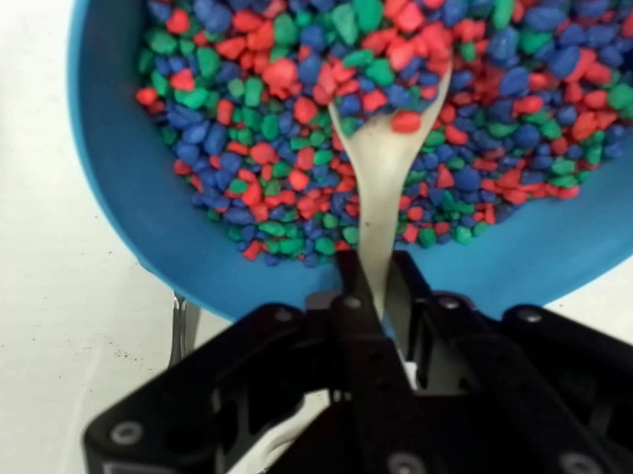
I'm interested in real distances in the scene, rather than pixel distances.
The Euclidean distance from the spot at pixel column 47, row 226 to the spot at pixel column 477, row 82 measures 19.5cm.
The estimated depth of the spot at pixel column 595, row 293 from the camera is 29.8cm.
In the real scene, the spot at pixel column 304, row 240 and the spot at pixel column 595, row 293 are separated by 20.4cm, point to point.
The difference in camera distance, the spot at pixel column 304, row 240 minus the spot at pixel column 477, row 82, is 3.0cm.
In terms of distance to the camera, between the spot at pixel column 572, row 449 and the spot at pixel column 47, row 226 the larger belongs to the spot at pixel column 47, row 226.
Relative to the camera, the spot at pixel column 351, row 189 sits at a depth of 17.2cm.
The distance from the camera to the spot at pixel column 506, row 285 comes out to 19.2cm.
